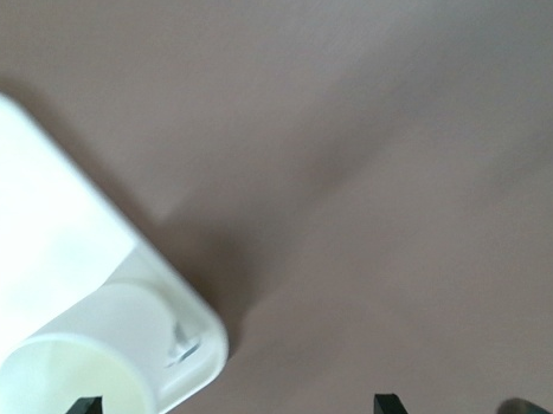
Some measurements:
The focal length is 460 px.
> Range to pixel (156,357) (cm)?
Looks like 23.7 centimetres.
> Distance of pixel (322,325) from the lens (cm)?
Around 28.5 centimetres.
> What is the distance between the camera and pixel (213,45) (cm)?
Maybe 24.4 centimetres.
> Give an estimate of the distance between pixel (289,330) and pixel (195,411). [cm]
Close to 9.1 centimetres.
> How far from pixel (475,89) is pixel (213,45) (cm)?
It's about 13.9 centimetres.
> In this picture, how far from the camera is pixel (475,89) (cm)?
Pixel (475,89) sits about 24.5 centimetres away.
